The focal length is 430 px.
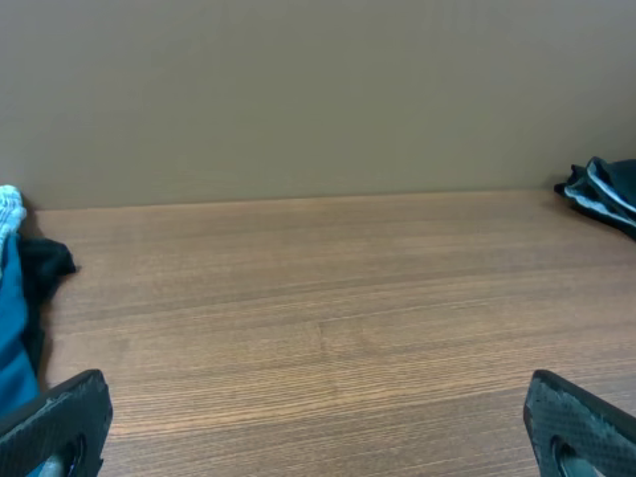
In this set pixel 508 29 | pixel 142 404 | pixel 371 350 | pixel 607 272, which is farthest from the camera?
pixel 508 29

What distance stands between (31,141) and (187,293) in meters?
0.306

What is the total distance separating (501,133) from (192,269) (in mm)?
492

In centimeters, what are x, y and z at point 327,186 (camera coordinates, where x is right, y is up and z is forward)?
(1.5, 7.7, 64.0)

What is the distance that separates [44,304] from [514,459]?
1.348 feet

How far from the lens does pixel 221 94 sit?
1.784 ft

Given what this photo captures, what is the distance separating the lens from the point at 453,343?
372 millimetres

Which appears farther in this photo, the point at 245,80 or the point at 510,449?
the point at 245,80

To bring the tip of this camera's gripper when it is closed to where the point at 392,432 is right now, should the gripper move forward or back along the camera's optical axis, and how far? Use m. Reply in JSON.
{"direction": "forward", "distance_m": 0.196}

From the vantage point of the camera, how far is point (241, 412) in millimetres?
301

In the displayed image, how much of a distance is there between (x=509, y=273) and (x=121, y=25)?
1.696 feet

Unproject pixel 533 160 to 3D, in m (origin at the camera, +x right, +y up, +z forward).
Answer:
(0.346, 0.124, 0.684)

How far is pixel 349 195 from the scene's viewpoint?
2.131 ft

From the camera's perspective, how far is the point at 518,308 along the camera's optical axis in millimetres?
420

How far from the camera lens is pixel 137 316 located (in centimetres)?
39.0

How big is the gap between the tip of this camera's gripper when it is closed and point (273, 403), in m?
0.233

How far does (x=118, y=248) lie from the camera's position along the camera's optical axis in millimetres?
494

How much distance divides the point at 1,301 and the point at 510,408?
403mm

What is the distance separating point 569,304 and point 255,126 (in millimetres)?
425

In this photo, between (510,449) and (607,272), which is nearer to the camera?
(510,449)

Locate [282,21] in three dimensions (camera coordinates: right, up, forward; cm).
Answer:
(-4.2, 25.9, 51.3)

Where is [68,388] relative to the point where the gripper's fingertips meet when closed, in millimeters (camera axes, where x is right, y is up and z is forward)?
(-47, 6, -14)

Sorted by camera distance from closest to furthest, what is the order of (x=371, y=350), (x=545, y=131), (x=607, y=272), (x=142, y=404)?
(x=142, y=404), (x=371, y=350), (x=607, y=272), (x=545, y=131)

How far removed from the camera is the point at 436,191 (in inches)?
26.74

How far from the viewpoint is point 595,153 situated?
699mm

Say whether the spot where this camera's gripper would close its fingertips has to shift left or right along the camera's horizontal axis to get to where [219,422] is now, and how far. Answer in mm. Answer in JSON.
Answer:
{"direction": "left", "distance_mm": 67}

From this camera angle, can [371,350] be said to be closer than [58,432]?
No
